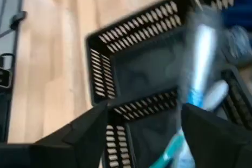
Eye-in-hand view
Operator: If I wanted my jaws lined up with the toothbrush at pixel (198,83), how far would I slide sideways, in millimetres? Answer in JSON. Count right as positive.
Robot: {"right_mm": 57}
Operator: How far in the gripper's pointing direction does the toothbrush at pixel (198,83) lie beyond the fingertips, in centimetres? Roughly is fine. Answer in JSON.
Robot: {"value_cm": 6}
